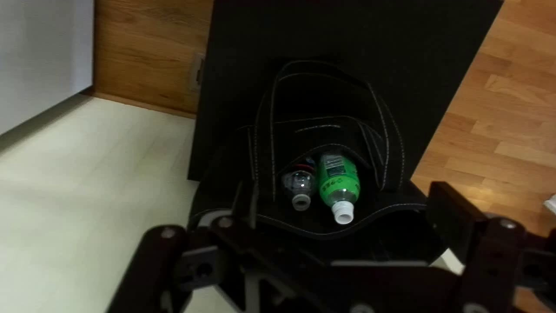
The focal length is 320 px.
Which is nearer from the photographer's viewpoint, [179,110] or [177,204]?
[177,204]

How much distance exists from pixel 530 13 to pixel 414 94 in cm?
70.7

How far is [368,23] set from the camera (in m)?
0.626

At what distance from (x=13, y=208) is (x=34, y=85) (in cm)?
33.3

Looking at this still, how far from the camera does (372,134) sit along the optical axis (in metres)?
0.668

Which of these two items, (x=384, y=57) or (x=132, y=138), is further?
(x=132, y=138)

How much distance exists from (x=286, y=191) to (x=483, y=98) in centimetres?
102.7

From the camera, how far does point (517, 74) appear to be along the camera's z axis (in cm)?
113.4

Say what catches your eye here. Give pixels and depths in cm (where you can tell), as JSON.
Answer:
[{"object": "clear bottle", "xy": [299, 182]}, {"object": "green bottle", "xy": [339, 182], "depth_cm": 48.6}]

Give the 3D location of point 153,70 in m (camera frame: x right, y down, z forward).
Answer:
(-0.438, -0.301, 1.102)

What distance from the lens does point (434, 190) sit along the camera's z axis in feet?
0.502

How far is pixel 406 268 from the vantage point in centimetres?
9.5

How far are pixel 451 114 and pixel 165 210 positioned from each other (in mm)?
1060

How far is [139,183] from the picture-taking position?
2.566 ft

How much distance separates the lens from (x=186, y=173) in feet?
2.851

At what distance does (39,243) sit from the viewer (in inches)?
22.27

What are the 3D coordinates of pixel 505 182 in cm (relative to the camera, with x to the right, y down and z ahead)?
(95.3, 10.6, 134.8)

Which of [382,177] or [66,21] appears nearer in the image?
[382,177]
